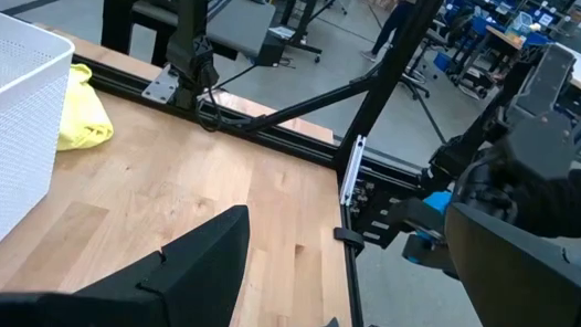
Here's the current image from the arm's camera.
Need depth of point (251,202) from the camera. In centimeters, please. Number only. 64.8
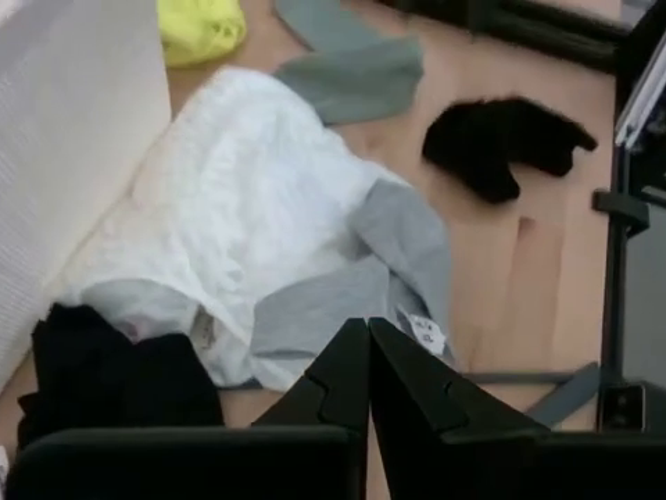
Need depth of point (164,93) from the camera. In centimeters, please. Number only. 41.2
